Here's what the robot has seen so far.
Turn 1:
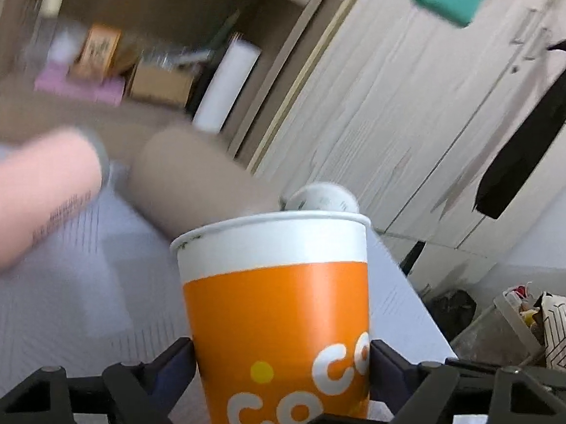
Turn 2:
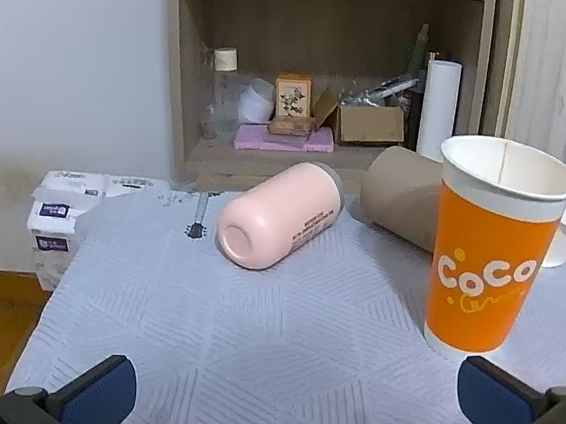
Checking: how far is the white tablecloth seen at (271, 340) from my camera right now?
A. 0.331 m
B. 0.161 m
A.
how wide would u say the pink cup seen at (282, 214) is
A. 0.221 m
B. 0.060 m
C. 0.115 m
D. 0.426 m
B.
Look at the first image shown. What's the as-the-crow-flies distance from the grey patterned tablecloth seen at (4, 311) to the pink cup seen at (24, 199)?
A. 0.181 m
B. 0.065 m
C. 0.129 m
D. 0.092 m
B.
